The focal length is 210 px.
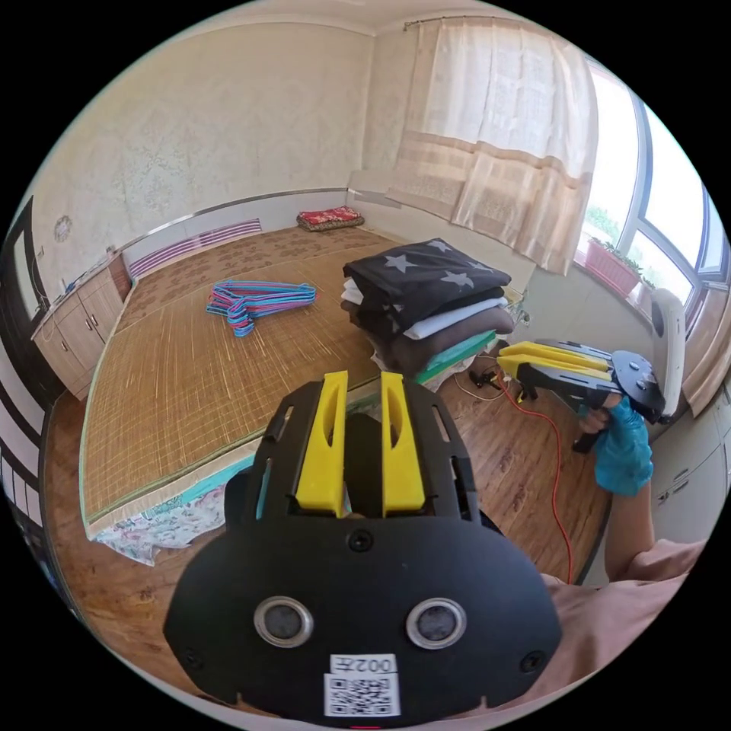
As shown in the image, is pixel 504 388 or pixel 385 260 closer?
pixel 385 260

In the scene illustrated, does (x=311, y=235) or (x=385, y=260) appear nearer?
(x=385, y=260)

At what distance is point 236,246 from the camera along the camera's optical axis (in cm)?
144.4

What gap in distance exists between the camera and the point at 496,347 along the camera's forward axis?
156.8cm

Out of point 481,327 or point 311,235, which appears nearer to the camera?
point 481,327

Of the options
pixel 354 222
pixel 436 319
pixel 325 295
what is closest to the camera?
pixel 436 319

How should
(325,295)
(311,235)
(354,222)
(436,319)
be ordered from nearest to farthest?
1. (436,319)
2. (325,295)
3. (311,235)
4. (354,222)

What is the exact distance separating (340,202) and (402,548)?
2734 millimetres

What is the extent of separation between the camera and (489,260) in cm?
124.6

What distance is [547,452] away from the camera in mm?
1048

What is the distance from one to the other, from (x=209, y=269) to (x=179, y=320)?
64.5cm

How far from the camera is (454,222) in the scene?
1248mm

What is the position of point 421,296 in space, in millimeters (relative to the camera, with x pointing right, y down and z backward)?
(99, -141, -383)

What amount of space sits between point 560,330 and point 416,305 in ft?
5.015

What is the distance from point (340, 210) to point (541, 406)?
2565mm

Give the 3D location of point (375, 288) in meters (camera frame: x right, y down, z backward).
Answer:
(0.014, -0.166, -0.410)

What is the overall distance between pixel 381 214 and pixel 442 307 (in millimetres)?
1906

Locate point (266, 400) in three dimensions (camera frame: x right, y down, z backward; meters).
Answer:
(-0.266, 0.074, -0.522)

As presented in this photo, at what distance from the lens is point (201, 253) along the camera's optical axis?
1.388 m

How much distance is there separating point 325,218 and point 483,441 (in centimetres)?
221.9

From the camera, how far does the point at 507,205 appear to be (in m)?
0.960

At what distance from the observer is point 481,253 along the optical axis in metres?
1.261

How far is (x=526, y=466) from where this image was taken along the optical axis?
0.995 meters
